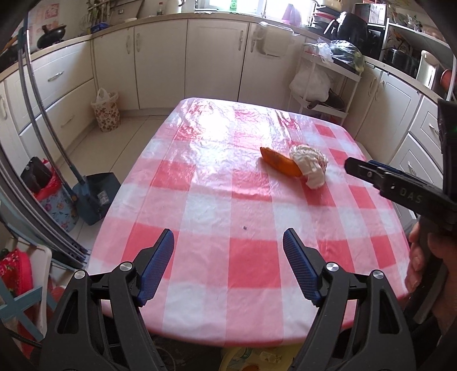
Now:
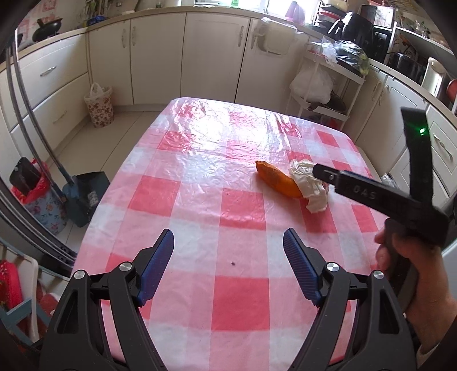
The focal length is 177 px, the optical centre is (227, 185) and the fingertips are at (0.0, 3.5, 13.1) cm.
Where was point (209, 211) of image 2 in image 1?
[222, 187]
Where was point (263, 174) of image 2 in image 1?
[267, 158]
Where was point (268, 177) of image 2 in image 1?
[271, 160]
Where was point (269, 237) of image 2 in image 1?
[275, 207]
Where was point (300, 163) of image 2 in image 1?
[298, 147]
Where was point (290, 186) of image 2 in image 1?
[290, 166]
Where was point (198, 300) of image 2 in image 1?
[215, 259]
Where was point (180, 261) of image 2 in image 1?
[199, 226]
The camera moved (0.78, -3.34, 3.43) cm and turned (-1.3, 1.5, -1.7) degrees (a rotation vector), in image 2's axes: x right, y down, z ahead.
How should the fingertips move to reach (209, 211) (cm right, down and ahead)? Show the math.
Same point in image 1: (222, 187)
Lens distortion: small
Corrected for the turn = (222, 187) rotated by (1.3, -1.5, 1.7) degrees = (217, 183)
Shift in y = 183 - 211 = -28 px
Pixels from centre = 183 - 185 = -2 px
Depth = (focal length × move down - pixels from centre × move ahead) / shift = (177 × (-3.34) - (-2) × 3.43) / (-28) = (-591.18 - (-6.86)) / (-28) = -584.32 / (-28) = 20.9 cm
Right of the camera = (x - centre x) × depth / focal length = (209 - 227) × 20.9 / 177 = -2.1 cm
Down from the camera = (y - centre y) × depth / focal length = (211 - 185) × 20.9 / 177 = 3.1 cm
Offset = (right, down, depth) - fingertips = (-2.1, 3.1, 20.9) - (0.0, 3.5, 13.1) = (-2.1, -0.4, 7.8) cm
Between the fingers? no
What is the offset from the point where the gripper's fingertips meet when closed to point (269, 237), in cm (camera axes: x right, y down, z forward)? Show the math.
Same point in image 1: (275, 207)
Lens distortion: small
Corrected for the turn = (275, 207) rotated by (1.3, -1.5, 1.7) degrees = (269, 204)
Shift in y = 204 - 237 = -33 px
Pixels from centre = 204 - 185 = 19 px
Depth = (focal length × move down - pixels from centre × move ahead) / shift = (177 × (-3.34) - 19 × 3.43) / (-33) = (-591.18 - 65.17) / (-33) = -656.35 / (-33) = 19.9 cm
Right of the camera ≈ 5.0 cm
Down from the camera ≈ 6.1 cm
Offset = (right, down, depth) - fingertips = (5.0, 6.1, 19.9) - (0.0, 3.5, 13.1) = (5.0, 2.6, 6.8) cm
Between the fingers? no
